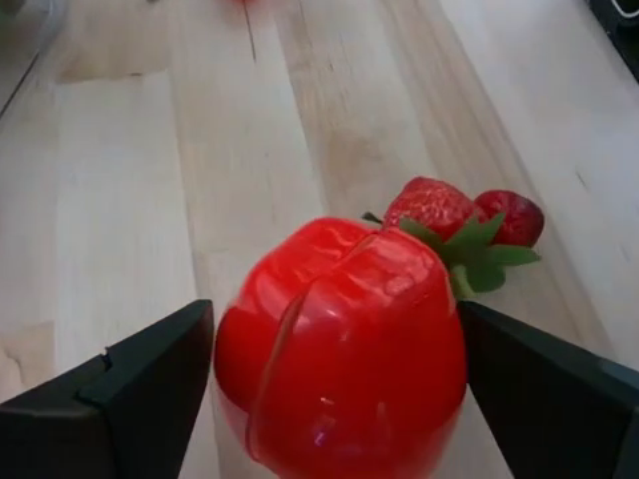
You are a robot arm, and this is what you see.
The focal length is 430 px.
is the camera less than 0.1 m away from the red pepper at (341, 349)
Yes
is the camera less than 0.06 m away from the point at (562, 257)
No
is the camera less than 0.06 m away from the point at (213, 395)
No
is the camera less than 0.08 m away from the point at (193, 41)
No
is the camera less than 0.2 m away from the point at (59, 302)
Yes
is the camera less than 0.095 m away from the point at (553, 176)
No
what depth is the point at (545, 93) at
0.177 m
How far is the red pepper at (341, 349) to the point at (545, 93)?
0.152 m
